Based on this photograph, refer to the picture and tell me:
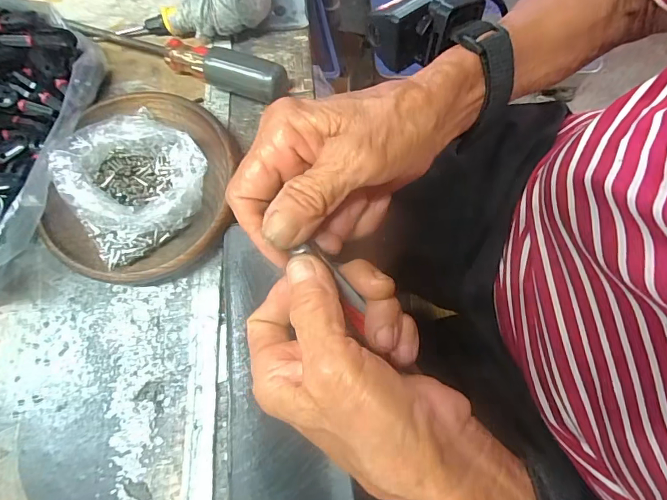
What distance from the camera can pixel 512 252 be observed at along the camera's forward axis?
1.009 feet

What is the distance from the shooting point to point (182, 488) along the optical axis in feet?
0.723

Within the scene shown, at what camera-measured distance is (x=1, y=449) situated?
23.0 centimetres

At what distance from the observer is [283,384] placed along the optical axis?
0.162 metres

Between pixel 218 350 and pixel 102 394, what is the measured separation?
0.218 ft

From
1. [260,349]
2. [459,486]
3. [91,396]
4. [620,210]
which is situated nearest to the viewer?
[459,486]

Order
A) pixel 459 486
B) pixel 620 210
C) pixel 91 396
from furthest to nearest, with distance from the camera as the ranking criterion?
pixel 91 396 → pixel 620 210 → pixel 459 486

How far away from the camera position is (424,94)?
187 mm

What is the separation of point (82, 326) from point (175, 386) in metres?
0.065

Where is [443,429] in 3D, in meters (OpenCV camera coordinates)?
(0.040, 0.065, 0.148)

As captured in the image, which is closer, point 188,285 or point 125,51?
point 188,285

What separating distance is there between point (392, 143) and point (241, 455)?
0.555 feet

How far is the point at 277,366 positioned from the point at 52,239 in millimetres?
161

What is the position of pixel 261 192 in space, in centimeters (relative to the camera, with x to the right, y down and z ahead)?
(-3.2, -2.6, 18.9)

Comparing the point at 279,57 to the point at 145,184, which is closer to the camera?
the point at 145,184

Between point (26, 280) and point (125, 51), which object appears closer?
point (26, 280)

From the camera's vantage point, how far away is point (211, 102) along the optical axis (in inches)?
11.00

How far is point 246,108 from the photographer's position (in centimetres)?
27.9

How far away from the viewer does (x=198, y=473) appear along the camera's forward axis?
222 mm

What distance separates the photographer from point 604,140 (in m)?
0.240

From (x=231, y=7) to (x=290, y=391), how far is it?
237 mm

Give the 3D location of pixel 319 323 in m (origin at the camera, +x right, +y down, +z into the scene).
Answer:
(-0.005, 0.028, 0.156)

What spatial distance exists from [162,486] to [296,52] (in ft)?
0.903
